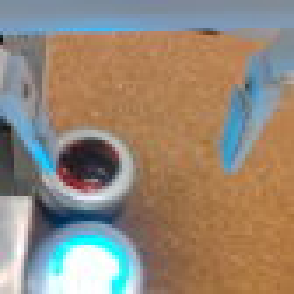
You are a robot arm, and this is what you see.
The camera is 25.7 cm above the work surface.
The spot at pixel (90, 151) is 4.5 cm above the work surface.
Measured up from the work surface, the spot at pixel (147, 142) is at 0.0 cm.
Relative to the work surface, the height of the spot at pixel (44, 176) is 3.6 cm.
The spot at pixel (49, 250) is 4.2 cm above the work surface.
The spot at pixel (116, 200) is 3.4 cm above the work surface.
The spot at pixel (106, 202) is 3.5 cm above the work surface.
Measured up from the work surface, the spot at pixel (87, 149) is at 4.5 cm.
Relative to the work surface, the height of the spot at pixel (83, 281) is 4.4 cm.
